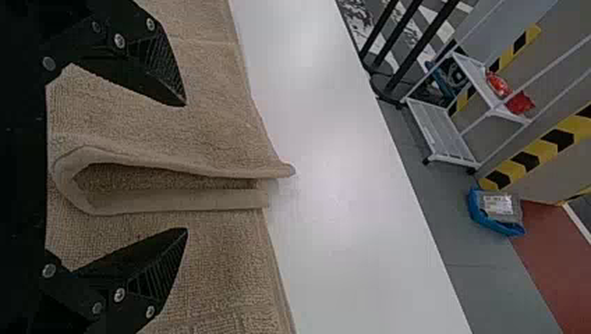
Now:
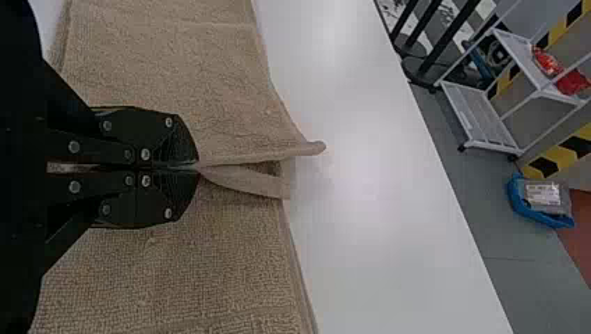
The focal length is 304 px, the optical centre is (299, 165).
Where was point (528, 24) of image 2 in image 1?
[484, 48]
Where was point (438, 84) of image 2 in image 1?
[404, 101]
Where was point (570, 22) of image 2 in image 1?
[516, 50]
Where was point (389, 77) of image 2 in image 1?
[359, 93]
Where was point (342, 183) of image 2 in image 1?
[317, 188]
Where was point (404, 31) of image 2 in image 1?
[373, 50]
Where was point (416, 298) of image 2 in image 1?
[383, 290]
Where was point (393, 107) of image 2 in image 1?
[363, 121]
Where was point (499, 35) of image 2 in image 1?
[457, 58]
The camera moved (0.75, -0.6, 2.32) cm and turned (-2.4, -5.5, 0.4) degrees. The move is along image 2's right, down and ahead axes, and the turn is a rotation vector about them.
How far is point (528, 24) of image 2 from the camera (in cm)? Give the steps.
Same point in image 1: (484, 48)
Lens distortion: small
With the camera's turn undone = (484, 48) rotated by (2.4, 5.5, -0.4) degrees = (530, 23)
Shift in x = 530 - 528 = 2 px, too small to triangulate
Depth: about 192.5 cm
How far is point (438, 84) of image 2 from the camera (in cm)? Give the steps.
Same point in image 1: (404, 101)
Lens distortion: small
With the camera's turn undone = (404, 101) rotated by (2.4, 5.5, -0.4) degrees = (439, 84)
Shift in x = 439 - 438 = 1 px, too small to triangulate
Depth: about 204.7 cm
